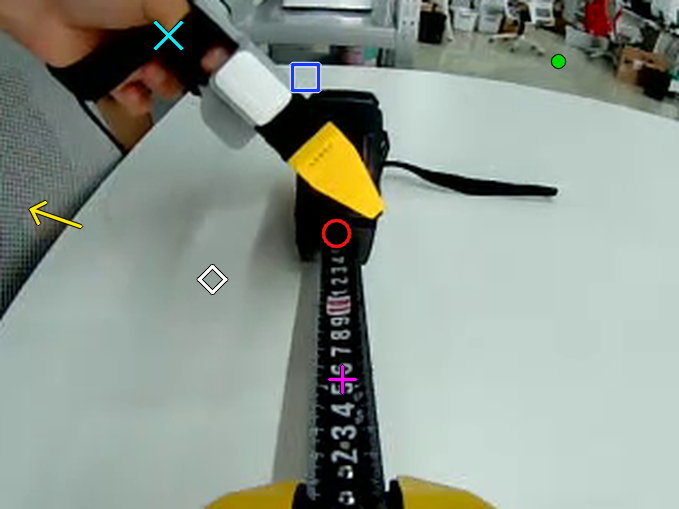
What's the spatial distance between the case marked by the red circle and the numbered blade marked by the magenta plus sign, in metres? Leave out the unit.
0.101
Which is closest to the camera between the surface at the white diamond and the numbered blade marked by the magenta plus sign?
numbered blade marked by the magenta plus sign
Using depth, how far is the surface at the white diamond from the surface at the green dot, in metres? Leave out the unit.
4.549
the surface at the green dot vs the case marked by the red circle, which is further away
surface at the green dot
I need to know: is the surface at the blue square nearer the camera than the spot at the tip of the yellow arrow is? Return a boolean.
False
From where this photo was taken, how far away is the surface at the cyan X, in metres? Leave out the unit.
0.197
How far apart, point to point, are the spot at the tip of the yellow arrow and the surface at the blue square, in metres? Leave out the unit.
0.370
